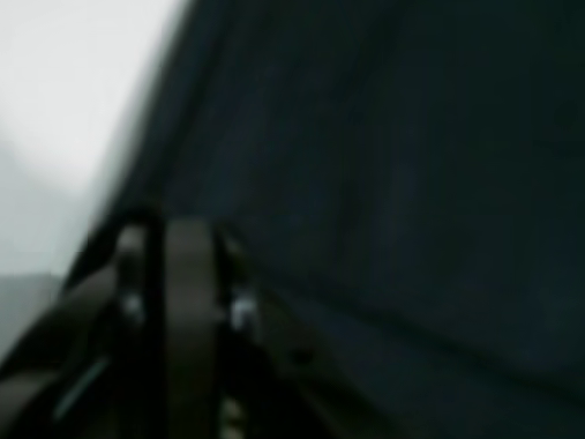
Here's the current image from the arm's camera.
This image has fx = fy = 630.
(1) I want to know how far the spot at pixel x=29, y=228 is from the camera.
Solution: 159 mm
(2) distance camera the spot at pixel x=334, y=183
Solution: 199 mm
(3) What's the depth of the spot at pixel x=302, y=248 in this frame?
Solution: 189 mm
